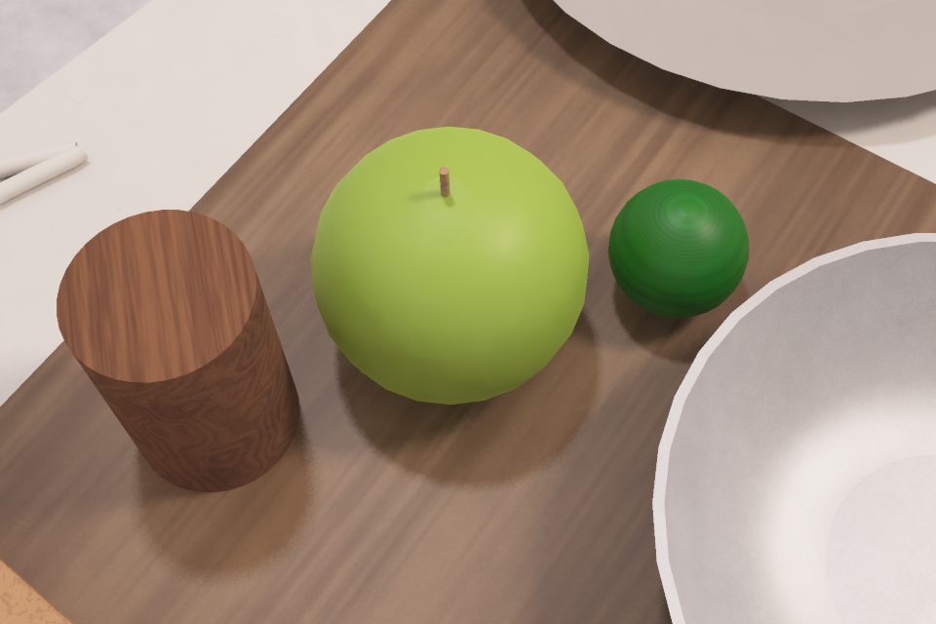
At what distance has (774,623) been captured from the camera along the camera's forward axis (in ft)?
1.06

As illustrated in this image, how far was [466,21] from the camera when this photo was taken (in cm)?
44.2

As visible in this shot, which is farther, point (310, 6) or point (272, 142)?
point (310, 6)

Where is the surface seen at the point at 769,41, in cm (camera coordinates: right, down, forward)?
(10.7, -9.6, 42.2)

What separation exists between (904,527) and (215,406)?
0.645 ft

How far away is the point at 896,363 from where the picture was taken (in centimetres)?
35.7

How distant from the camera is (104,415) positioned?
368mm

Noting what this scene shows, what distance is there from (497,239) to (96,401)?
14.4 cm

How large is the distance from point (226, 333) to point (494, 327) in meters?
0.07

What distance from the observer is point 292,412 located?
1.169 feet

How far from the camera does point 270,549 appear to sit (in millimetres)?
346

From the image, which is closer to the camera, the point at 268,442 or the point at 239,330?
the point at 239,330

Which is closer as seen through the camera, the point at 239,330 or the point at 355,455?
the point at 239,330

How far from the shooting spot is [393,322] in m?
0.31

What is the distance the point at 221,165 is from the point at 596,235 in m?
0.13

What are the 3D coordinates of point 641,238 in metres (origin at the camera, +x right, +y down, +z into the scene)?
(0.051, -0.022, 0.351)

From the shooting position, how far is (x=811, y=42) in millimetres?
422
